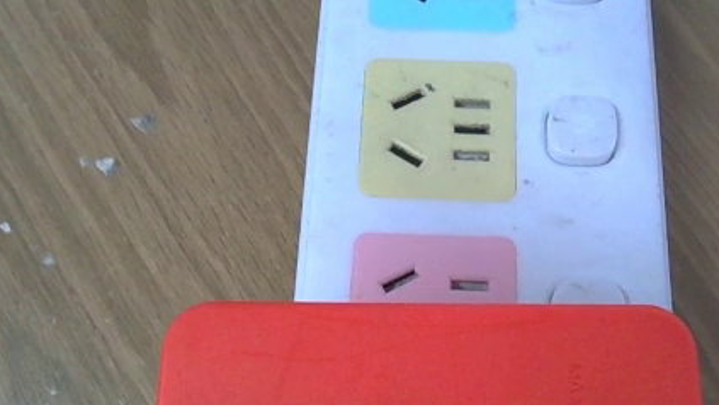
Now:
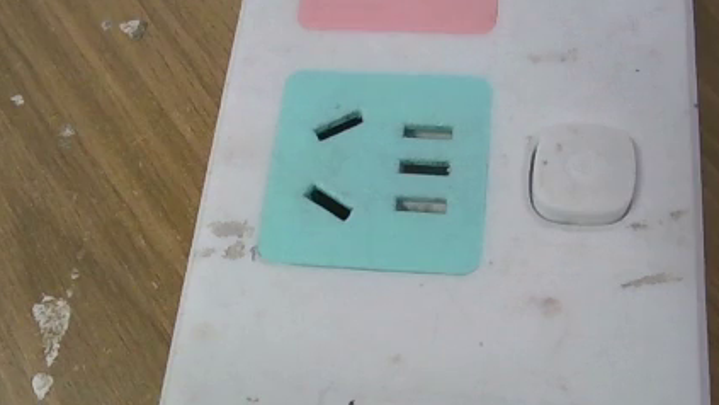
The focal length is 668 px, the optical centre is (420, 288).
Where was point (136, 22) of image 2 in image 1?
[110, 161]
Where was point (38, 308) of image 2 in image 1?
out of view
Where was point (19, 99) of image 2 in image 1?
[6, 227]
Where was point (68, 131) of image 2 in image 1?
[49, 260]
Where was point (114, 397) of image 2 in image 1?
out of view
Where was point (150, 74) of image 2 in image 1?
[121, 210]
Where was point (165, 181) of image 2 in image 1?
[132, 310]
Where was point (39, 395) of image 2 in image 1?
out of view
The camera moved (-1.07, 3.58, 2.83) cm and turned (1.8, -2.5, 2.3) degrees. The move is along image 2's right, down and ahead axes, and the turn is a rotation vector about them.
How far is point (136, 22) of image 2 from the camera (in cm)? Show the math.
Same point in image 1: (110, 161)
Lens distortion: small
Without the rotation = (110, 161) rotated by (-1.8, 2.5, -2.3) degrees = (142, 196)
Shift in y = 196 − 22 = 174 px
Pixels from centre = 196 − 288 = -92 px
Depth = (focal length × move down − pixels from centre × move ahead) ÷ shift = (668 × 3.58 − (-92) × 2.83) ÷ 174 = (2391.44 − (-260.36)) ÷ 174 = 2651.8 ÷ 174 = 15.2 cm
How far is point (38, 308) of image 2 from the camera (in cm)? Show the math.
Same point in image 1: out of view, so can't triangulate
Depth by eye ≈ 13.1 cm
